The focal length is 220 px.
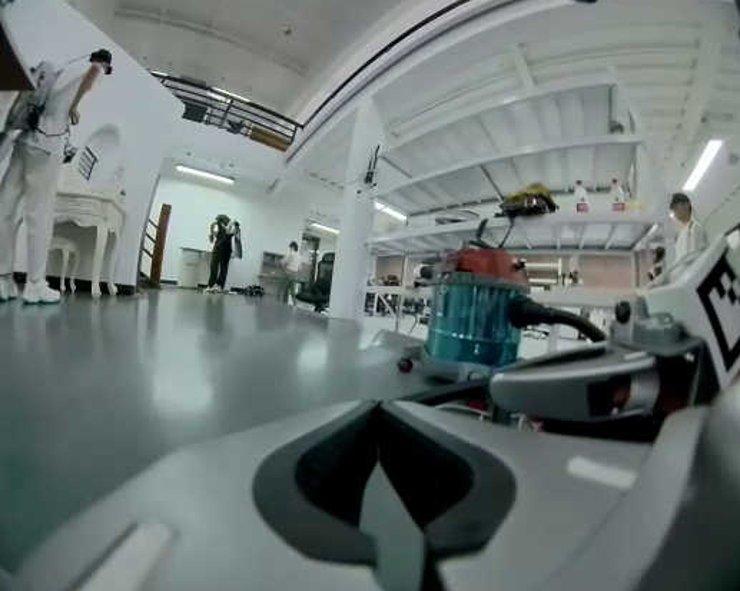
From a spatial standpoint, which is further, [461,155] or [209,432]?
[461,155]

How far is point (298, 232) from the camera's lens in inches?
227.60

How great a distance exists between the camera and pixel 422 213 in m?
2.231

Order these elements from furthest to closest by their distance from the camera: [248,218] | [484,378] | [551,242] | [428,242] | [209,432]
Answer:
[248,218] > [428,242] > [551,242] > [484,378] > [209,432]

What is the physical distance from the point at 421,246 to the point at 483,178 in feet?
2.474

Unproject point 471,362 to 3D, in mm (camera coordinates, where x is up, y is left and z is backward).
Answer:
(-181, -273, -534)

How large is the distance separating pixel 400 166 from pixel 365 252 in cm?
102.7

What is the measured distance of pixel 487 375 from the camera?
48.6 cm

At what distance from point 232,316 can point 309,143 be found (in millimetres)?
3195

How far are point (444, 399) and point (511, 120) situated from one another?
6.103 feet

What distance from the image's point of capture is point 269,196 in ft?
16.675

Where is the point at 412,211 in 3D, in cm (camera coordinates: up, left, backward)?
(91.4, -46.3, -221.6)

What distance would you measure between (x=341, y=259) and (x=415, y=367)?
54.28 inches

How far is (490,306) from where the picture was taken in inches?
20.79

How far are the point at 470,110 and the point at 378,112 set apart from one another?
1287 millimetres

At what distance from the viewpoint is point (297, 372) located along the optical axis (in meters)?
0.638

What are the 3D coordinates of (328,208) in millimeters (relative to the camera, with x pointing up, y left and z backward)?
(2610, 1238, -6109)

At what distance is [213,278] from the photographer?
364.4 centimetres

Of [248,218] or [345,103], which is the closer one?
[345,103]

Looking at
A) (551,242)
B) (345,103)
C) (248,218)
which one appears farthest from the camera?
(248,218)

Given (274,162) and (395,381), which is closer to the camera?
(395,381)

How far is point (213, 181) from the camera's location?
13.280ft

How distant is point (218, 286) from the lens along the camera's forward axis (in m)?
3.718
